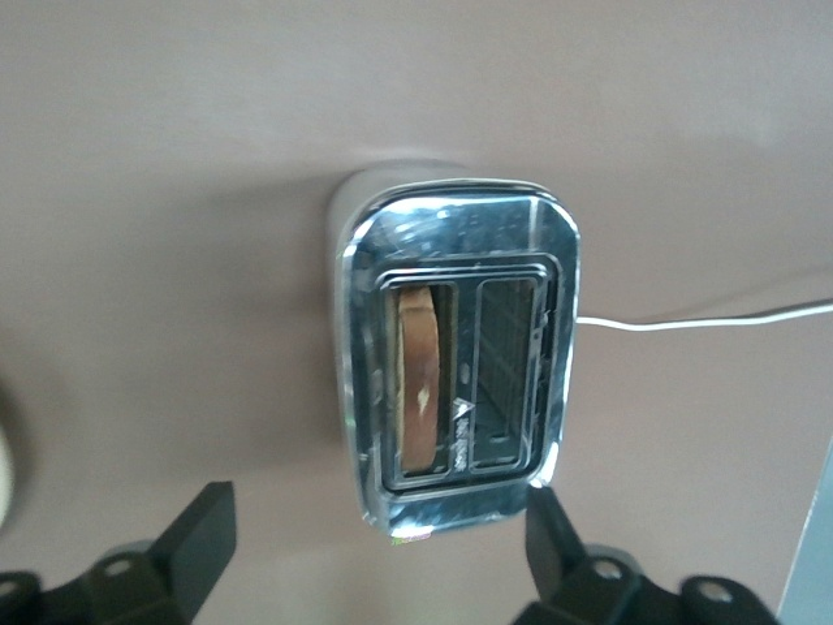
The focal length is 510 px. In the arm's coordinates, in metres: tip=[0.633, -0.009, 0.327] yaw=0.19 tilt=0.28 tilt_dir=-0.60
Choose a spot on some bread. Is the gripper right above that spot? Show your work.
Bread: at (417, 379)
Where the gripper would land: (349, 337)
Error right in the picture ~ 0.040 m
Error up in the picture ~ -0.027 m
Picture right, in the arm's axes = (cos(yaw), sin(yaw)) = (cos(0.19), sin(0.19)) = (0.982, 0.189)
Picture up, in the arm's axes = (-sin(yaw), cos(yaw)) = (-0.189, 0.982)
Move = error right * picture right + error up * picture up = 0.040 * (0.982, 0.189) + (-0.027) * (-0.189, 0.982) = (0.044, -0.019) m
New position = tip + move = (0.633, -0.009) + (0.044, -0.019) = (0.677, -0.028) m
Distance to move = sqrt(0.044**2 + (-0.019)**2) = 0.048 m
Lined up (within 0.02 m)? 0.048 >= 0.02, so no
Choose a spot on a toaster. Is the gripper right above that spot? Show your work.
Toaster: at (449, 503)
Where the gripper would land: (349, 337)
Error right in the picture ~ 0.065 m
Error up in the picture ~ -0.135 m
Picture right, in the arm's axes = (cos(yaw), sin(yaw)) = (cos(0.19), sin(0.19)) = (0.982, 0.189)
Picture up, in the arm's axes = (-sin(yaw), cos(yaw)) = (-0.189, 0.982)
Move = error right * picture right + error up * picture up = 0.065 * (0.982, 0.189) + (-0.135) * (-0.189, 0.982) = (0.089, -0.120) m
New position = tip + move = (0.633, -0.009) + (0.089, -0.120) = (0.722, -0.129) m
Distance to move = sqrt(0.089**2 + (-0.120)**2) = 0.149 m
Lined up (within 0.02 m)? 0.149 >= 0.02, so no
